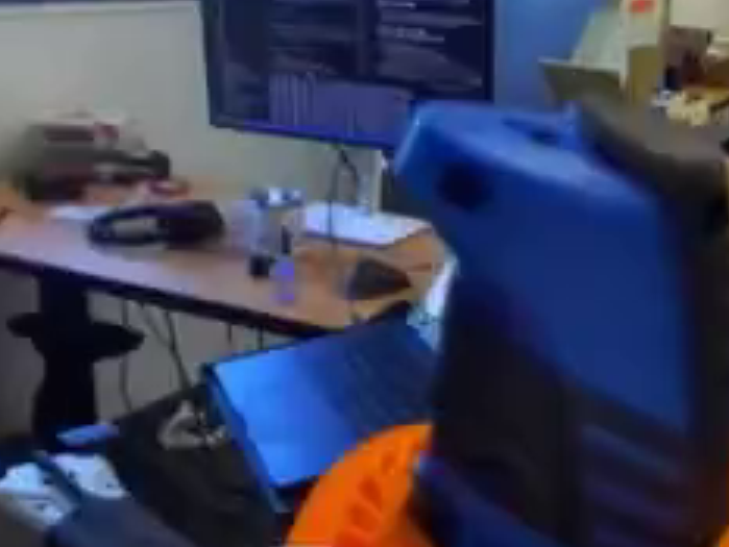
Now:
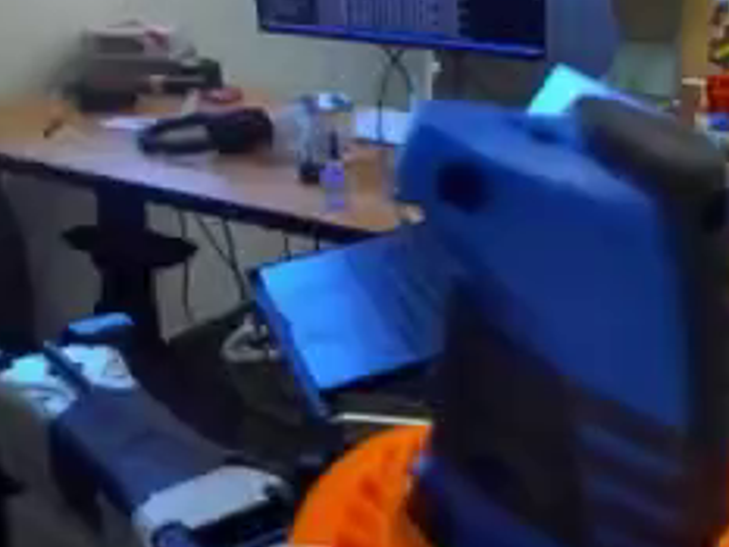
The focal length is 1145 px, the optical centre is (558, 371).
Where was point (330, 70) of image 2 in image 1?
[280, 166]
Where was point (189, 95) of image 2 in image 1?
[138, 186]
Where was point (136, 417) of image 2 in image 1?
[131, 526]
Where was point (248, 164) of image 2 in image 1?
[197, 256]
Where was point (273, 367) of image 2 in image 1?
[214, 454]
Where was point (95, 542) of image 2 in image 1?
out of view
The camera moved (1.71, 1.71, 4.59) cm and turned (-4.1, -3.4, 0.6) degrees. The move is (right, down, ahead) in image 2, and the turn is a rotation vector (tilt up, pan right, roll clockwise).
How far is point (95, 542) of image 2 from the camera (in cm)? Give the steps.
In image 1: out of view, so can't triangulate
Estimated depth ≈ 49.5 cm
